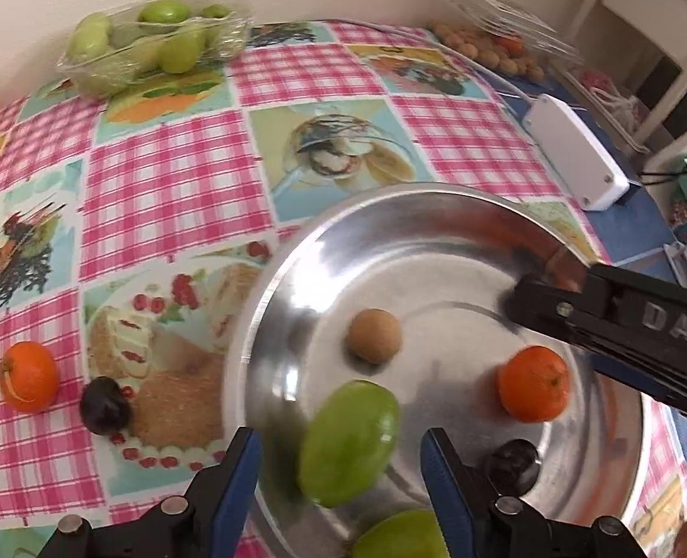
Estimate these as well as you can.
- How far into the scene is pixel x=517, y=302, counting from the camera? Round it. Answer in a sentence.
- In this image, the depth of pixel x=517, y=302 is roughly 20 centimetres.
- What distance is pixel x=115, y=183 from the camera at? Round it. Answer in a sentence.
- From where the picture was taken, pixel x=115, y=183 is about 21 centimetres away.
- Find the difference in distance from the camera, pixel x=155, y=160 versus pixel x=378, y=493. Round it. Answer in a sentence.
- The camera's distance to pixel x=155, y=160 is greater than its distance to pixel x=378, y=493 by 8 centimetres.
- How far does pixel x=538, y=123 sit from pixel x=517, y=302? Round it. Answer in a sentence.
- As the crow flies, pixel x=517, y=302 to pixel x=538, y=123 is 22 centimetres.
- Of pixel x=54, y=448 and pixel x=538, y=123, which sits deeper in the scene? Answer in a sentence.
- Of pixel x=54, y=448 and pixel x=538, y=123, the more distant from the viewpoint is pixel x=538, y=123.
